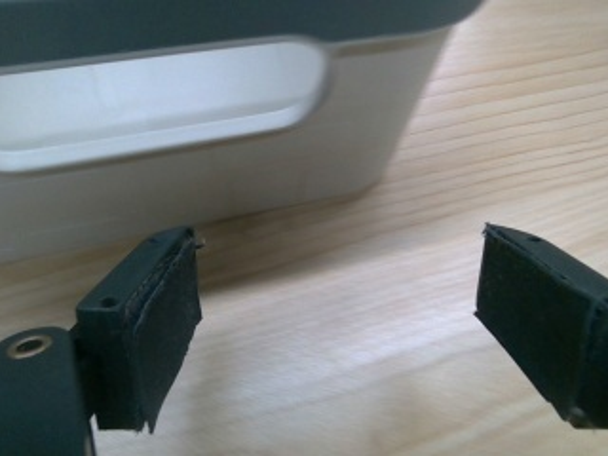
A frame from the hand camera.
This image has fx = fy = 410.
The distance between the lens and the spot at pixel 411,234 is 16 cm.
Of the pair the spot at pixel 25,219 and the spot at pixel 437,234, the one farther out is the spot at pixel 437,234.
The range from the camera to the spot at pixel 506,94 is 21 cm.
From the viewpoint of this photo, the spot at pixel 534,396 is 13 cm away.
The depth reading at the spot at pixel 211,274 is 14 cm.
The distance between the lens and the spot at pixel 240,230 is 15 cm.
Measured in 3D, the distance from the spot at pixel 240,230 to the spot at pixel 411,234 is 7 cm.
